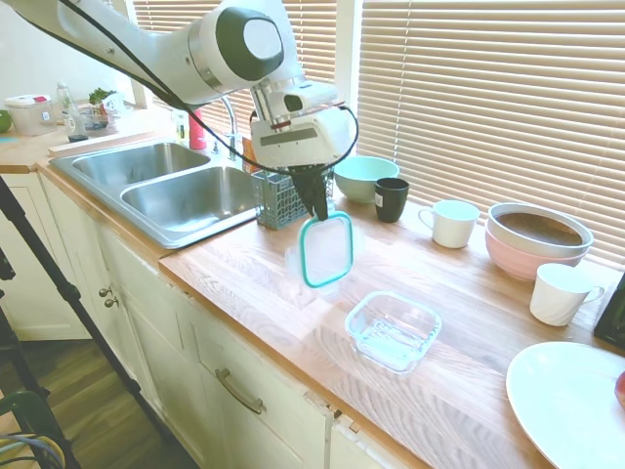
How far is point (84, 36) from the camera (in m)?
0.399
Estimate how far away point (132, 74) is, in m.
0.482
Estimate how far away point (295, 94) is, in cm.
52.0
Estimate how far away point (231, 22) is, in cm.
43.7
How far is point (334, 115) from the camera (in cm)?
52.9
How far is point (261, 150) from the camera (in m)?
0.656
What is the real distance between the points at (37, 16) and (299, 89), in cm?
29.7
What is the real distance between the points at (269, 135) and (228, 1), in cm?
20.2
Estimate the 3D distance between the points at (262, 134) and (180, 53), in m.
0.193
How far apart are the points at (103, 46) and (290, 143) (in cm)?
26.8
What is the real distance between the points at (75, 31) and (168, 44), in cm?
12.0
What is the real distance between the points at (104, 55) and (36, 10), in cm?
10.8
